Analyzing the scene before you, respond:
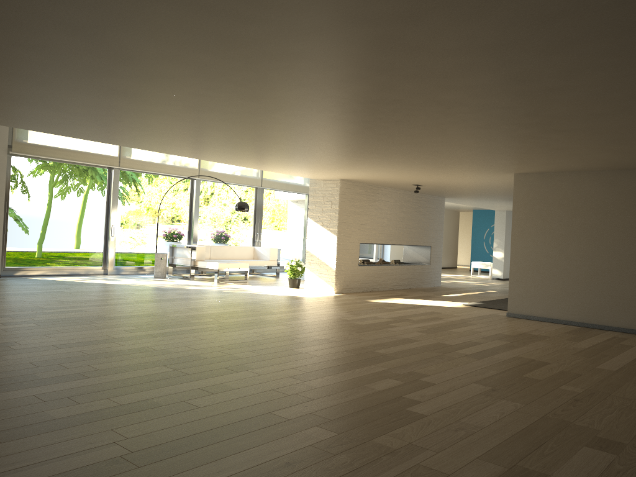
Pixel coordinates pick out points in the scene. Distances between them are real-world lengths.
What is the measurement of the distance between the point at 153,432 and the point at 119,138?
4.47 metres

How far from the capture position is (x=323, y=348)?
4.73 metres

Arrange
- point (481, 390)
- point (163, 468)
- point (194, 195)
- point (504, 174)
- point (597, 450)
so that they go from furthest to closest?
point (194, 195)
point (504, 174)
point (481, 390)
point (597, 450)
point (163, 468)

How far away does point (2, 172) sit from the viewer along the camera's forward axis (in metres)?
9.06

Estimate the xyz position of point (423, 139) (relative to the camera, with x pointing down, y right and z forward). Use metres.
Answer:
(-0.90, 1.02, 5.36)

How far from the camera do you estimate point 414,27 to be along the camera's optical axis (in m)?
2.57

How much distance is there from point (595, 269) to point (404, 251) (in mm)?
5616

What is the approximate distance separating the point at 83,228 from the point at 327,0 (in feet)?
30.3

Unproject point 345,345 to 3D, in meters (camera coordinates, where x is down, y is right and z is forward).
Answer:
(1.02, 0.25, 4.92)

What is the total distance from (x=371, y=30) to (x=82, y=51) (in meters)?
1.72

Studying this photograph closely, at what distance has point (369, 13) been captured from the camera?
2444 millimetres

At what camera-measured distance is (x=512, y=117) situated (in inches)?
168

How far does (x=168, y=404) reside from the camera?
3.00 m

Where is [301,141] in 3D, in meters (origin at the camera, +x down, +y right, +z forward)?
(-0.95, -0.17, 5.83)

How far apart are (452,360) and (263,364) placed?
1575 millimetres

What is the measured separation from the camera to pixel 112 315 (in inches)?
231

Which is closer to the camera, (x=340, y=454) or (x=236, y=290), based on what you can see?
(x=340, y=454)

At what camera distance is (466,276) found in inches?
654

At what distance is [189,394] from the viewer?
3196 mm

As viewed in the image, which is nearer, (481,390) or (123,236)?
(481,390)

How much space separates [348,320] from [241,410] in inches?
140

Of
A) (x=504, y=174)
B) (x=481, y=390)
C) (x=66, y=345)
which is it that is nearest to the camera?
(x=481, y=390)

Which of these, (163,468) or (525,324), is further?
(525,324)
